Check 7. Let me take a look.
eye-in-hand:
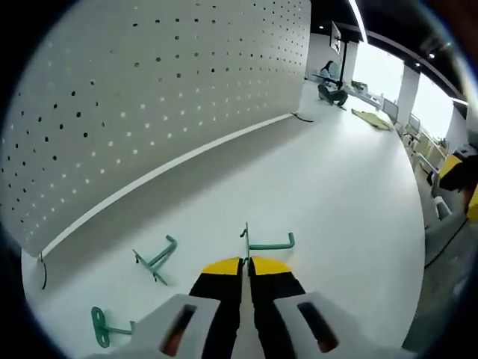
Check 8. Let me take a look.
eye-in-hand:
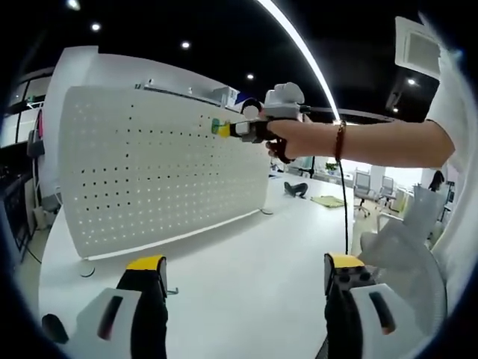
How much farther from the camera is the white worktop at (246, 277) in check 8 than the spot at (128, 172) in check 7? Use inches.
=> 5.1
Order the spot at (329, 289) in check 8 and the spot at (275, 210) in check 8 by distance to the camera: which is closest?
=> spot at (329, 289) in check 8
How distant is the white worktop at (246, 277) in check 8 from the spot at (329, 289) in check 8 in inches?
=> 10.8
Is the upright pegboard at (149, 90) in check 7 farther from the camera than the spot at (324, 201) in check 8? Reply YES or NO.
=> NO.
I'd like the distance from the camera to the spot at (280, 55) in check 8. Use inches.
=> 89.6
